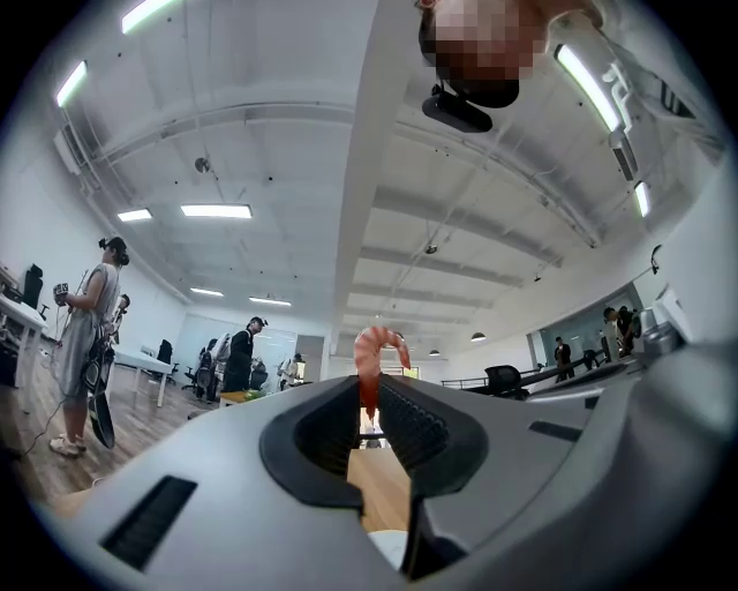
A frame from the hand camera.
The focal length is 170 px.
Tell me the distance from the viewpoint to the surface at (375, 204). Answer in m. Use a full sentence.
The surface at (375, 204) has a depth from the camera of 2.613 metres.
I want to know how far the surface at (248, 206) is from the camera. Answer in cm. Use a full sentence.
The distance between the lens and the surface at (248, 206) is 182.1 centimetres.
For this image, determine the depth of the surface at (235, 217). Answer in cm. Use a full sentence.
The surface at (235, 217) lies at roughly 291.4 centimetres from the camera.
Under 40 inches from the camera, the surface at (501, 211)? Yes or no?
no
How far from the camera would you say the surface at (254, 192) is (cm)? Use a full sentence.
In this image, the depth of the surface at (254, 192) is roughly 247.5 centimetres.
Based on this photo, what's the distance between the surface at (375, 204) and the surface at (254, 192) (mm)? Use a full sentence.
A straight line from the surface at (375, 204) to the surface at (254, 192) would be 2131 millimetres long.
